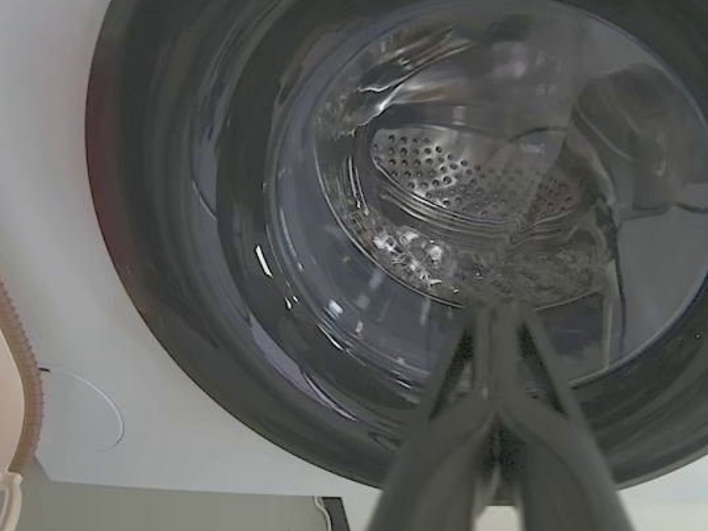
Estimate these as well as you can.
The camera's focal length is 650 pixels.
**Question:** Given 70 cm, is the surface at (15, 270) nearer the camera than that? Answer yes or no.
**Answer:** yes

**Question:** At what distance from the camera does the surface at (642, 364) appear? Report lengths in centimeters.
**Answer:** 42.2 cm

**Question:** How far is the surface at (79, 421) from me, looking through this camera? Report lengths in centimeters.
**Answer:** 60.2 cm

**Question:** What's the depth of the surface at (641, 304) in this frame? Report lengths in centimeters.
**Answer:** 41.4 cm

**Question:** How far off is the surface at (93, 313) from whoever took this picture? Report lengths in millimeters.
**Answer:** 518 mm

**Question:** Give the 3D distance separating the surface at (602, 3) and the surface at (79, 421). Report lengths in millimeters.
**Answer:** 530 mm

